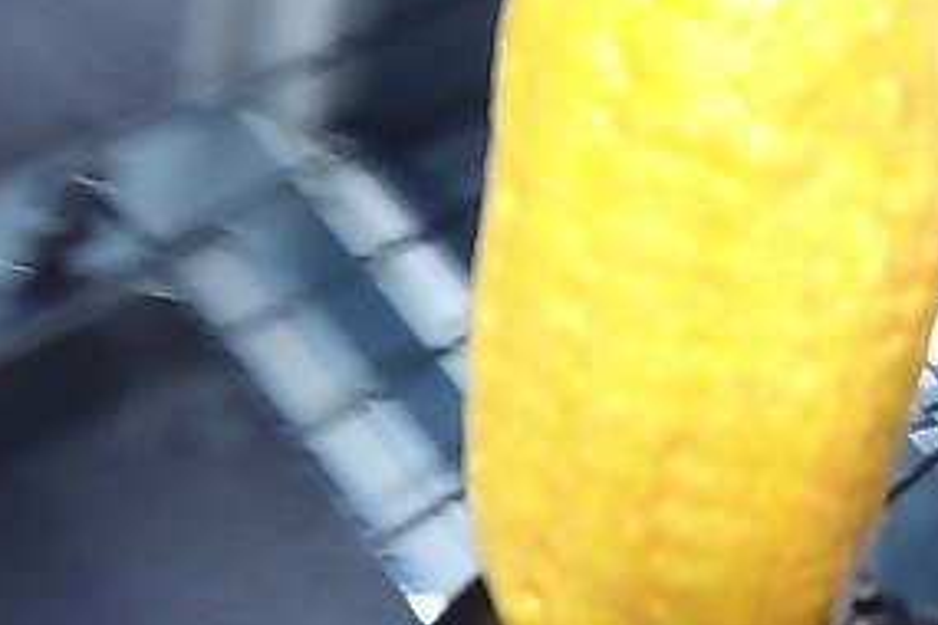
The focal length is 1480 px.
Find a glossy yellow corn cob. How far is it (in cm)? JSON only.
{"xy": [752, 74], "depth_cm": 9.5}
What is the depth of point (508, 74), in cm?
10.6
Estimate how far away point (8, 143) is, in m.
0.346
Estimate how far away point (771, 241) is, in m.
0.099
